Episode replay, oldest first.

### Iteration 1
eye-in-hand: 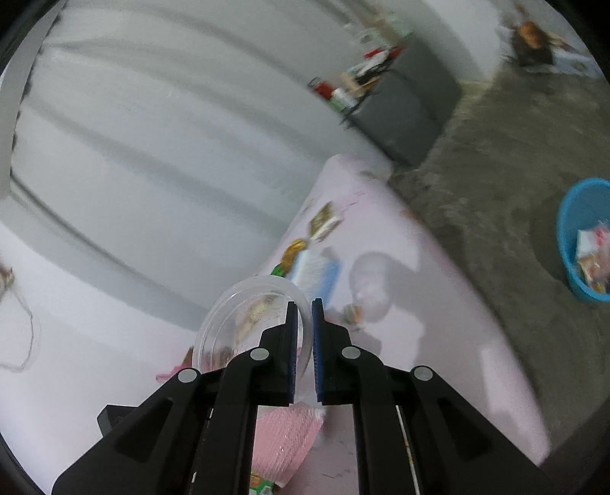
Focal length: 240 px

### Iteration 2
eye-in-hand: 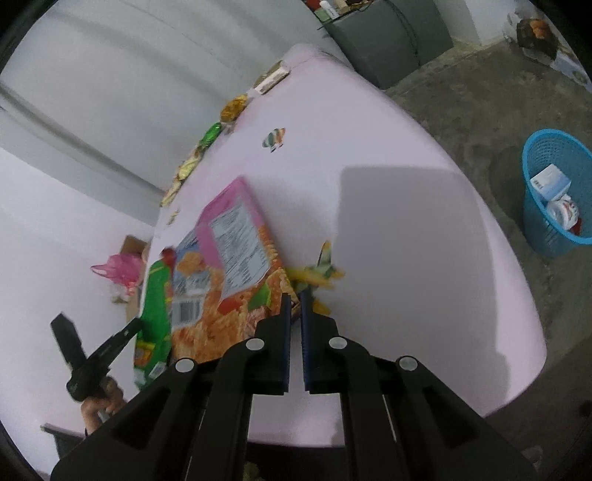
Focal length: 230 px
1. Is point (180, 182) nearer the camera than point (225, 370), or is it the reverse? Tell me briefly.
It's point (225, 370).
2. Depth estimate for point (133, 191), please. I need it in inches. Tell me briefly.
Maybe 45.5 in.
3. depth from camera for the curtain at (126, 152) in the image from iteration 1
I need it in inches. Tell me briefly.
The curtain at (126, 152) in the image from iteration 1 sits about 28.7 in away.
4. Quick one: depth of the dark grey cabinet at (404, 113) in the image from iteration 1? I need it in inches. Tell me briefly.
31.4 in or so.
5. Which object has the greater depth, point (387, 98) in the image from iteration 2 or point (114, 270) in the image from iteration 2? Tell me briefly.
That's point (114, 270) in the image from iteration 2.
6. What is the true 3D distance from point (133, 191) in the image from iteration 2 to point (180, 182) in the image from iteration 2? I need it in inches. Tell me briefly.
~39.6 in
